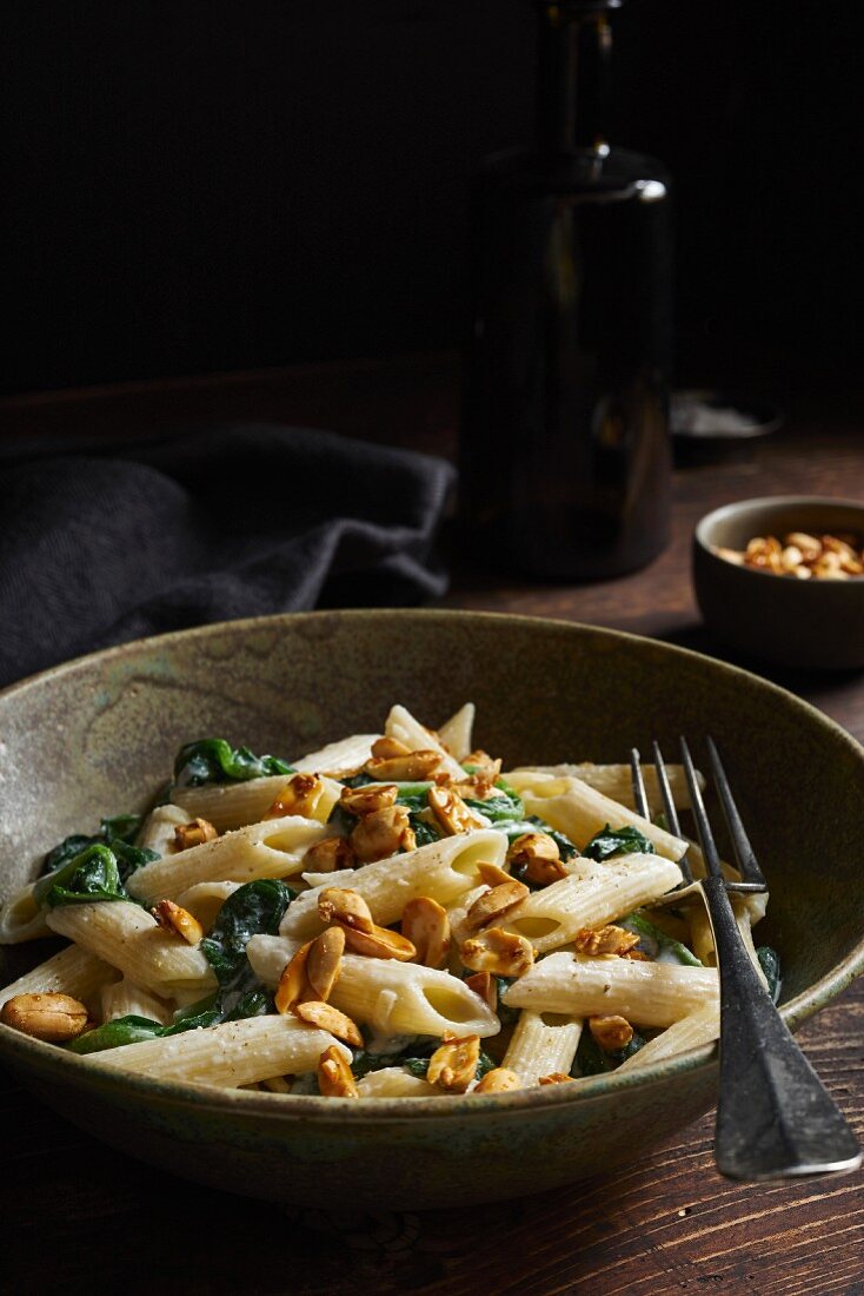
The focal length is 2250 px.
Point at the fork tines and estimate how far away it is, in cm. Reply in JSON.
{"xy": [700, 817], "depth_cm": 47.8}
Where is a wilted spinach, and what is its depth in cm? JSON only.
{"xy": [223, 764], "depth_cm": 50.7}
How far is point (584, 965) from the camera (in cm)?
43.3
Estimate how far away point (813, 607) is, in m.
0.607
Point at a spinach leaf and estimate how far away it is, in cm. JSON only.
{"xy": [233, 941], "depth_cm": 44.9}
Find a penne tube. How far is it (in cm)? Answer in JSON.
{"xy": [228, 1051], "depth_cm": 41.3}
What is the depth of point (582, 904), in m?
0.447
